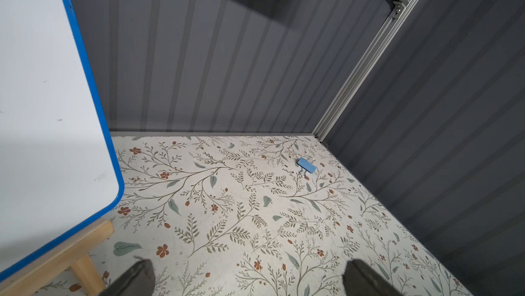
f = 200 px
To bring the tool in line with the blue-framed whiteboard at pixel 20,100, nudge it left.
From the lens, the blue-framed whiteboard at pixel 20,100 is about 13.5 centimeters away.
